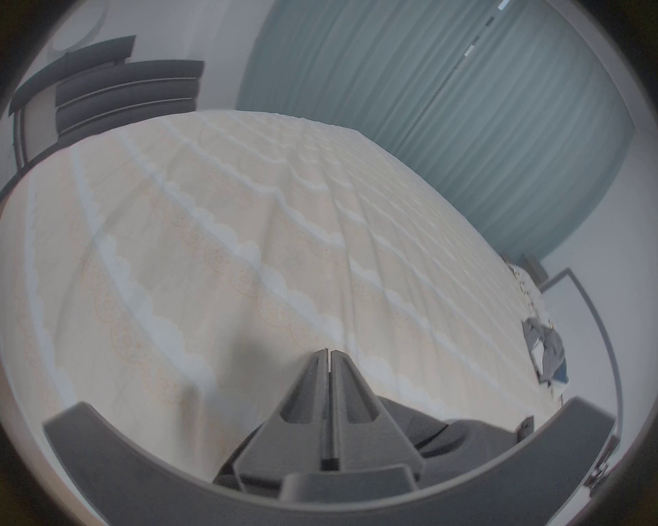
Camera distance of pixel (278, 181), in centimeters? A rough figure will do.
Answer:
Around 21 centimeters
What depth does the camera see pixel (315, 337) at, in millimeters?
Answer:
Around 117 millimeters
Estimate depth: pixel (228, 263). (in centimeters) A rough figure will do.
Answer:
Around 12 centimeters
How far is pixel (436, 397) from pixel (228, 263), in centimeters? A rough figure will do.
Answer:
Around 22 centimeters
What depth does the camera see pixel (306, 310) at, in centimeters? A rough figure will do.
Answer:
Around 13 centimeters
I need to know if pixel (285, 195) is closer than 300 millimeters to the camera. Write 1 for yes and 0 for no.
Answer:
1
